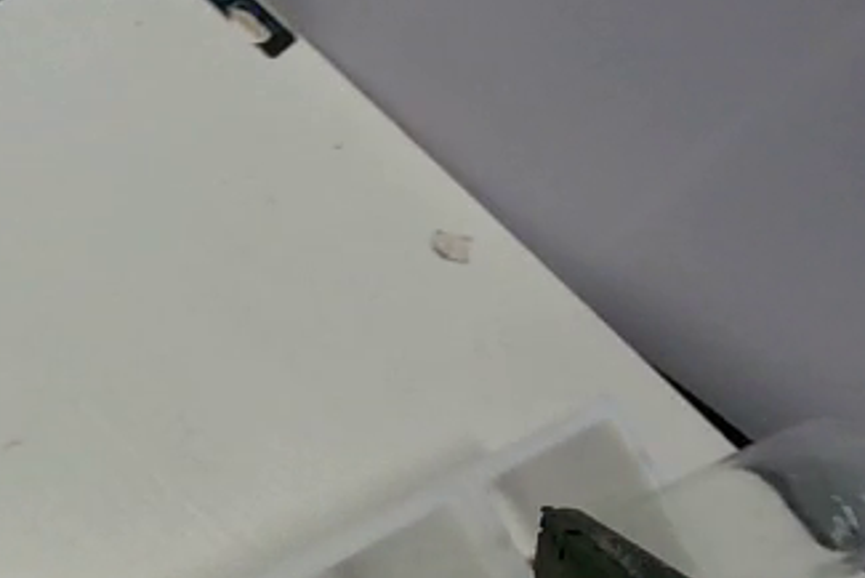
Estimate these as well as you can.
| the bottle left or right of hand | right |
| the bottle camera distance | 36 centimeters |
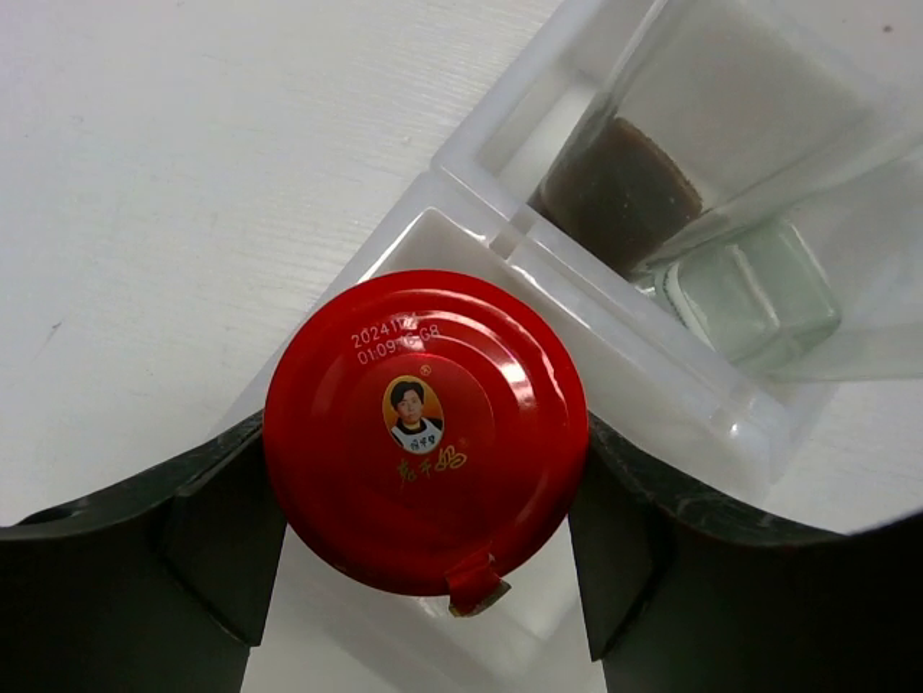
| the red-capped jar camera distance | 11 centimeters |
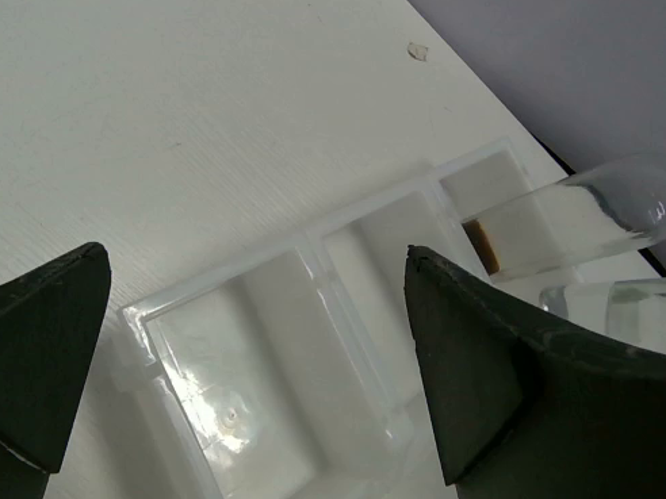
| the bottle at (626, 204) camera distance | 32 centimeters |
